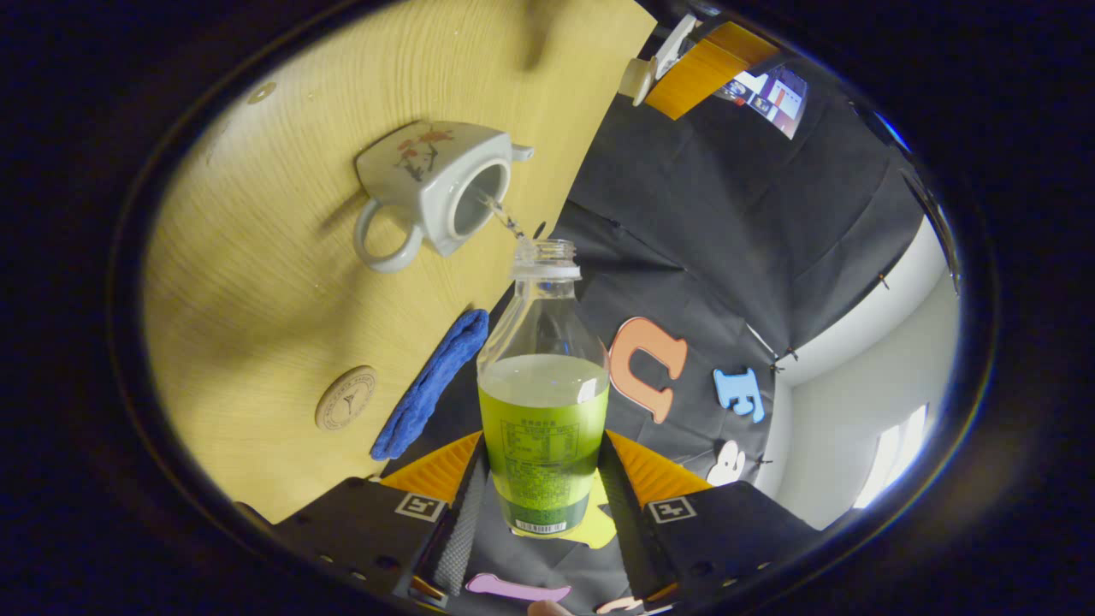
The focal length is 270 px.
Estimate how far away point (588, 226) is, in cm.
95.9
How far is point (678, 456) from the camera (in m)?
0.718
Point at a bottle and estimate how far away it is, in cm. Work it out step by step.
Pixel: (541, 362)
Endpoints: (479, 392), (608, 383)
Size in pixels = √((608 - 479)² + (392 - 383)²) = 129 px
True size ≈ 5.6 cm
Depth = focal length · true size / size in pixels = 270 · 5.6 / 129 = 11.7 cm
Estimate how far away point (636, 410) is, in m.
0.733
